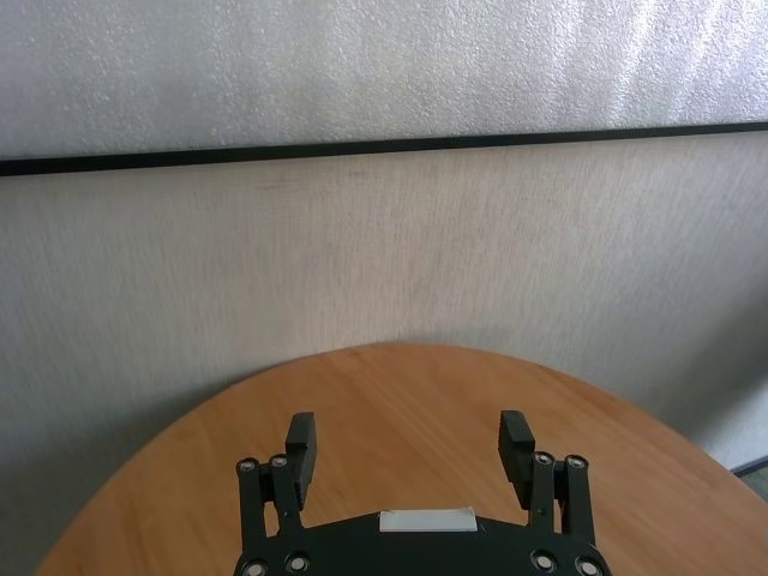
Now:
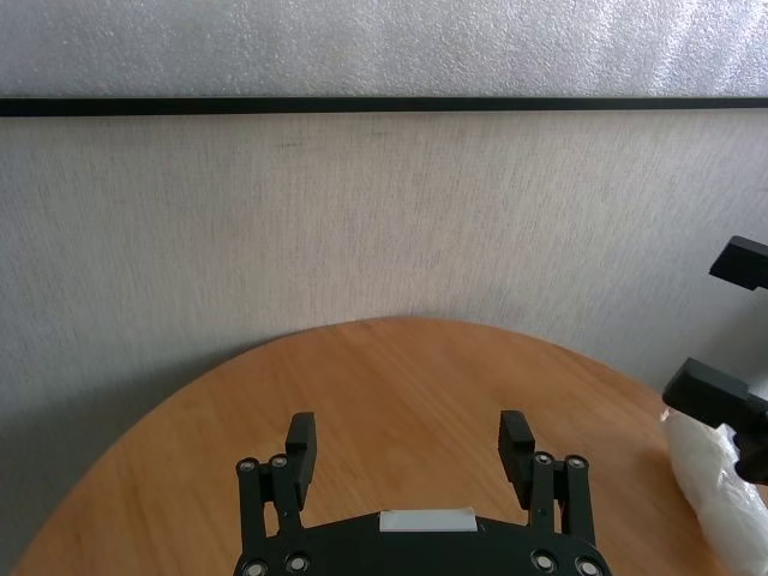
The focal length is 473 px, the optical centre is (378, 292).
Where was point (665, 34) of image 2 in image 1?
[615, 72]
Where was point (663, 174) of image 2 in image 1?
[630, 197]
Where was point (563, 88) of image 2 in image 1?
[525, 124]
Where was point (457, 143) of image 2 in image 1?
[431, 178]
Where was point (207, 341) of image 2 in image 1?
[201, 374]
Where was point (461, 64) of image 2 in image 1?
[428, 108]
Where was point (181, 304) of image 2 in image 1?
[176, 339]
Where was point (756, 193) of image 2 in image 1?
[723, 211]
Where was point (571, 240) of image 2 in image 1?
[548, 263]
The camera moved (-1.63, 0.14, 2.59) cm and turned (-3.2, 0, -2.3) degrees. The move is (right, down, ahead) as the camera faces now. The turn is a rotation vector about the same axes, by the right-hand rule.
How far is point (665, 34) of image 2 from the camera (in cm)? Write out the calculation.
Same point in image 1: (615, 72)
Lens distortion: small
Without the rotation = (615, 72) rotated by (3.2, 0, 2.3) degrees = (631, 49)
Parallax in x = 631 - 665 = -34 px
Pixels from centre = 631 - 378 = 253 px
Depth = (focal length * move right - pixels from centre * move ahead) / parallax = (473 * (-1.63) - 253 * 2.59) / (-34) = (-770.99 - 655.27) / (-34) = -1426.26 / (-34) = 41.9 cm
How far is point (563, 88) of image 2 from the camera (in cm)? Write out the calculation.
Same point in image 1: (525, 124)
Lens distortion: small
Without the rotation = (525, 124) rotated by (3.2, 0, 2.3) degrees = (535, 100)
Parallax in x = 535 - 563 = -28 px
Pixels from centre = 535 - 378 = 157 px
Depth = (focal length * move right - pixels from centre * move ahead) / parallax = (473 * (-1.63) - 157 * 2.59) / (-28) = (-770.99 - 406.63) / (-28) = -1177.62 / (-28) = 42.1 cm
